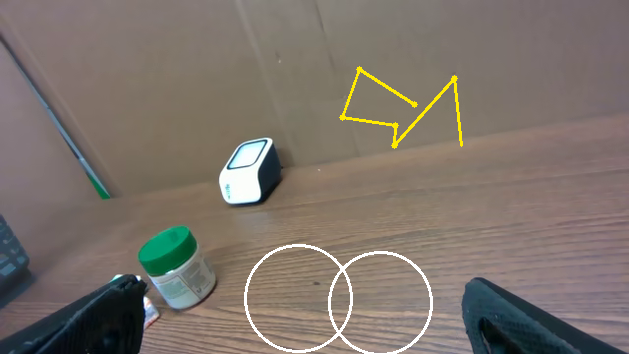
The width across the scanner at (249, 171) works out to 5.0 inches.
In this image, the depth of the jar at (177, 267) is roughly 14.6 inches.
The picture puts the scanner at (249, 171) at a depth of 22.9 inches.
